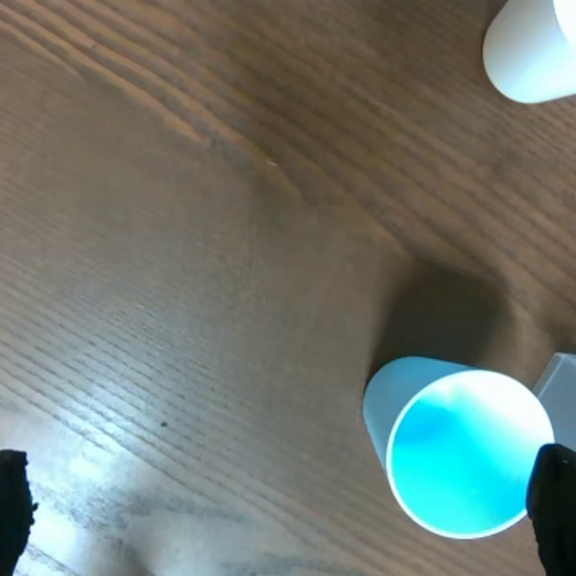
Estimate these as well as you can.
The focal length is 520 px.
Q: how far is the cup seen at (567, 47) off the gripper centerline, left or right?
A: 13 centimeters to the right to line up with the cup seen at (567, 47).
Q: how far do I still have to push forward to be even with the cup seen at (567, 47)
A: 18 centimeters in the pointing direction.
